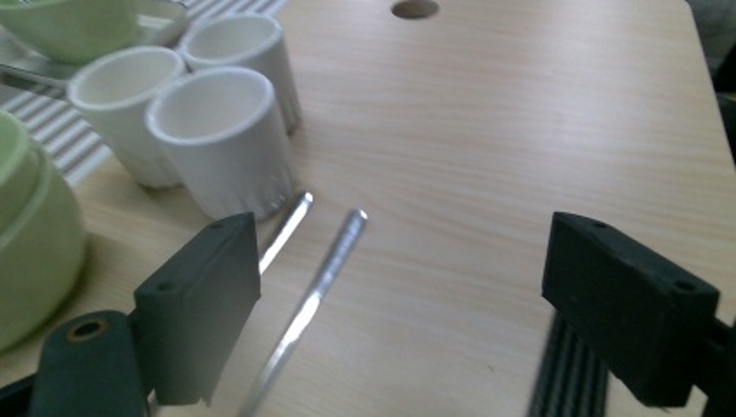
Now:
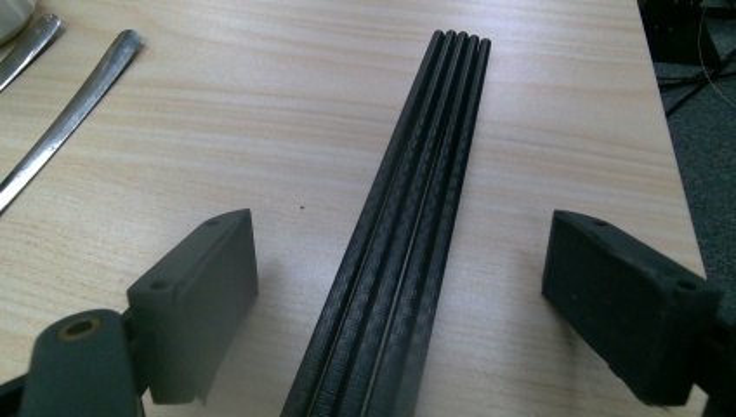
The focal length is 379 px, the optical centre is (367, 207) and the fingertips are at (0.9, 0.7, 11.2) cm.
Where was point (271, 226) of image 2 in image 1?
[472, 381]
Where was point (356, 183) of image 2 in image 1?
[528, 353]
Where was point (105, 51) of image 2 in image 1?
[341, 222]
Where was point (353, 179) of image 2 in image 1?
[522, 349]
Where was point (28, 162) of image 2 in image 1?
[303, 305]
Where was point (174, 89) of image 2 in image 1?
[390, 258]
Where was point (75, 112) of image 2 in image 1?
[327, 270]
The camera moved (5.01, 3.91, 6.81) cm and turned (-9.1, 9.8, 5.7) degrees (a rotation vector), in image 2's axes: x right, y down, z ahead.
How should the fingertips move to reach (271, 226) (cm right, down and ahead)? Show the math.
Match in image 1: (472, 381)
Lens distortion: small
Without the rotation = (472, 381) rotated by (9.1, -9.8, -5.7) degrees = (413, 301)
Parallax in x = 413 - 271 = 142 px
Pixels from centre = 413 - 367 = 46 px
Depth = (focal length · move right - pixels from centre · move ahead) / parallax = (379 · 5.01 - 46 · 6.81) / 142 = (1898.79 - 313.26) / 142 = 1585.53 / 142 = 11.2 cm
Right of the camera = (x - centre x) · depth / focal length = (271 - 367) · 11.2 / 379 = -2.8 cm
Down from the camera = (y - centre y) · depth / focal length = (226 - 207) · 11.2 / 379 = 0.6 cm
Offset = (right, down, depth) - fingertips = (-2.8, 0.6, 11.2) - (0.9, 0.7, 11.2) = (-3.7, -0.1, 0.0) cm
Would closing now pinch that exact spot? maybe
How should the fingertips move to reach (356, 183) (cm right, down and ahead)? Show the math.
Match in image 1: (528, 353)
Lens distortion: small
Without the rotation = (528, 353) rotated by (9.1, -9.8, -5.7) degrees = (460, 270)
Parallax in x = 460 - 356 = 104 px
Pixels from centre = 460 - 367 = 93 px
Depth = (focal length · move right - pixels from centre · move ahead) / parallax = (379 · 5.01 - 93 · 6.81) / 104 = (1898.79 - 633.33) / 104 = 1265.46 / 104 = 12.2 cm
Right of the camera = (x - centre x) · depth / focal length = (356 - 367) · 12.2 / 379 = -0.4 cm
Down from the camera = (y - centre y) · depth / focal length = (183 - 207) · 12.2 / 379 = -0.8 cm
Offset = (right, down, depth) - fingertips = (-0.4, -0.8, 12.2) - (0.9, 0.7, 11.2) = (-1.3, -1.5, 1.0) cm
Would closing now pinch that exact spot? maybe
